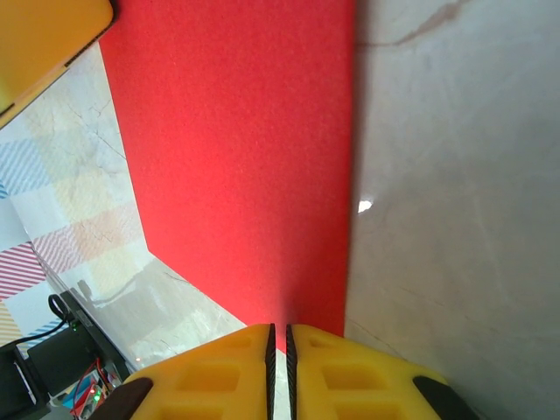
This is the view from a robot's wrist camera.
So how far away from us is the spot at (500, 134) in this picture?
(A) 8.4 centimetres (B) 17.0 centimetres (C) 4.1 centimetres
C
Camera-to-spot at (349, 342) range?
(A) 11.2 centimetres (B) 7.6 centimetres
B
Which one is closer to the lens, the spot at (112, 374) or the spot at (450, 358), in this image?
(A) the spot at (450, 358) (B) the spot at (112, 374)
A
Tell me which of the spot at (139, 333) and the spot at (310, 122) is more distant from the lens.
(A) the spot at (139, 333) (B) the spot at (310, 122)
A
